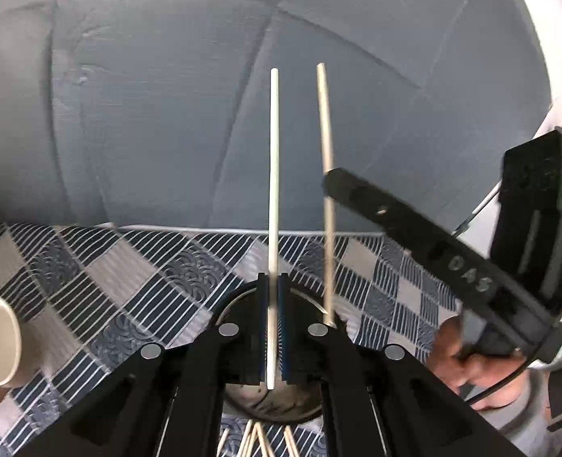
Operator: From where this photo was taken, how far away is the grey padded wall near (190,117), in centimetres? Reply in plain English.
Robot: The grey padded wall near (190,117) has a depth from the camera of 21.5 centimetres.
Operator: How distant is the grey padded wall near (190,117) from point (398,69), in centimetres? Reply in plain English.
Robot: Point (398,69) and the grey padded wall near (190,117) are 23.4 centimetres apart.
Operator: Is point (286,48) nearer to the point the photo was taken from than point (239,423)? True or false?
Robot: True
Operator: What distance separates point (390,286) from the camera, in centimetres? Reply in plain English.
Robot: By my estimate, point (390,286) is 47.2 centimetres from the camera.
